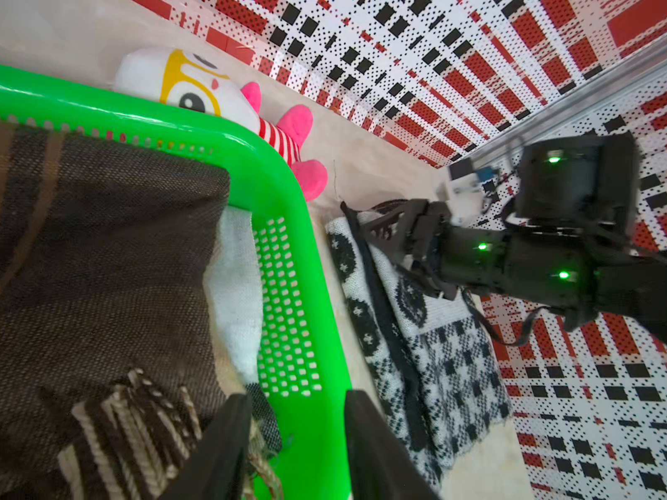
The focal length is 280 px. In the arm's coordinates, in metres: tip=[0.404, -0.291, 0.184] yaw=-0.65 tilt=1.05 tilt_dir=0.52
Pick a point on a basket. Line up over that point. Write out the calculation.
Basket: pixel (64, 108)
Spot straight below the gripper: (200, 400)
Error right in the image ≈ -0.108 m
Error up in the image ≈ 0.147 m
Image right, in the arm's axes = (cos(yaw), sin(yaw)) = (cos(-0.65), sin(-0.65)) = (0.796, -0.605)
Image up, in the arm's axes = (-sin(yaw), cos(yaw)) = (0.605, 0.796)
Move = error right × image right + error up × image up = -0.108 × (0.796, -0.605) + 0.147 × (0.605, 0.796) = (0.003, 0.182) m
Goal = tip + move = (0.404, -0.291) + (0.003, 0.182) = (0.407, -0.109) m
Length of the move = √(0.003² + 0.182²) = 0.182 m
Lined up already (within 0.02 m)? 0.182 ≥ 0.02, so no
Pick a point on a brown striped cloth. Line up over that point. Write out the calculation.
Brown striped cloth: pixel (86, 260)
Spot straight below the gripper: (200, 400)
Error right in the image ≈ -0.076 m
Error up in the image ≈ 0.073 m
Image right, in the arm's axes = (cos(yaw), sin(yaw)) = (cos(-0.65), sin(-0.65)) = (0.796, -0.605)
Image up, in the arm's axes = (-sin(yaw), cos(yaw)) = (0.605, 0.796)
Move = error right × image right + error up × image up = -0.076 × (0.796, -0.605) + 0.073 × (0.605, 0.796) = (-0.016, 0.104) m
Goal = tip + move = (0.404, -0.291) + (-0.016, 0.104) = (0.388, -0.187) m
Length of the move = √((-0.016)² + 0.104²) = 0.105 m
Lined up already (within 0.02 m)? 0.105 ≥ 0.02, so no
